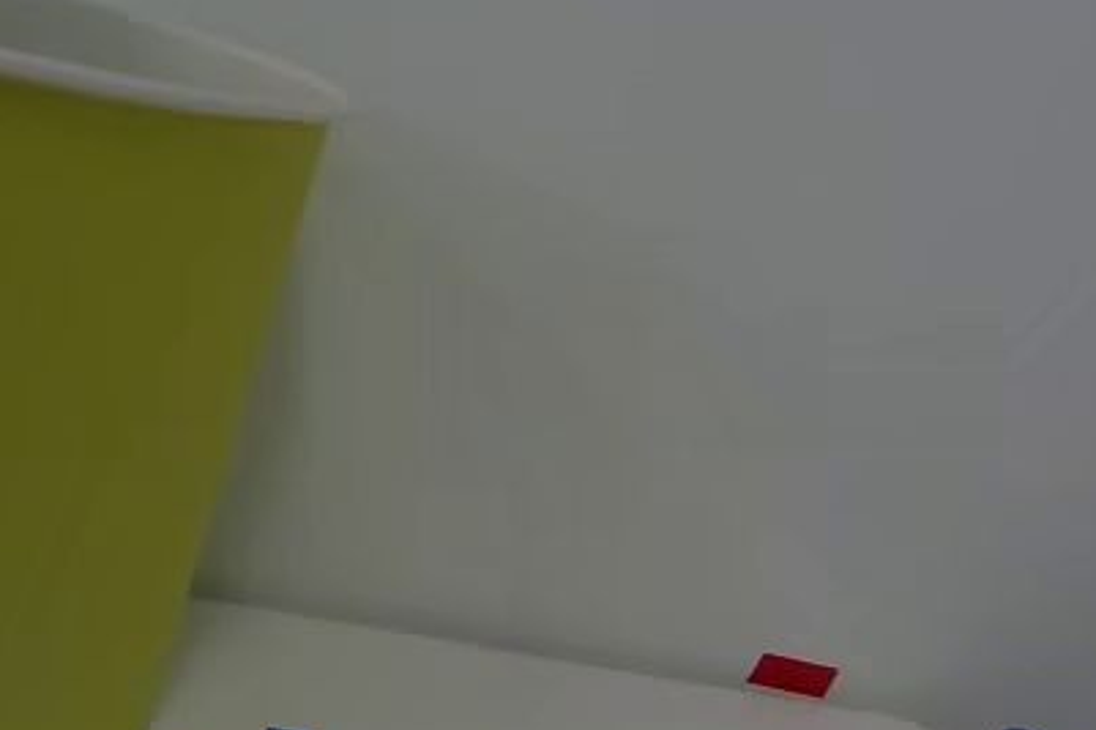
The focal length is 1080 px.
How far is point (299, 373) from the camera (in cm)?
44.2
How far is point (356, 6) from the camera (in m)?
0.387
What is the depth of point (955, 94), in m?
0.433
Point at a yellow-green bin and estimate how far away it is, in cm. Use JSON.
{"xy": [124, 236], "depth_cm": 25.1}
